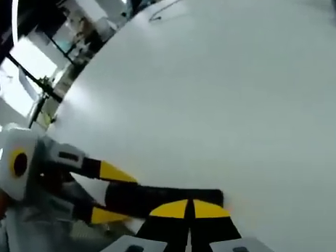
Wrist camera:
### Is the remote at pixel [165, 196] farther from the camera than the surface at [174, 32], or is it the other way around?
surface at [174, 32]

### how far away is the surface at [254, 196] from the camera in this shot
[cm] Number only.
11.1

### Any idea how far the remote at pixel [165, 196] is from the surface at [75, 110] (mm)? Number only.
454

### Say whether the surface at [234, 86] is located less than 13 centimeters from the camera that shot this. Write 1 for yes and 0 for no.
0

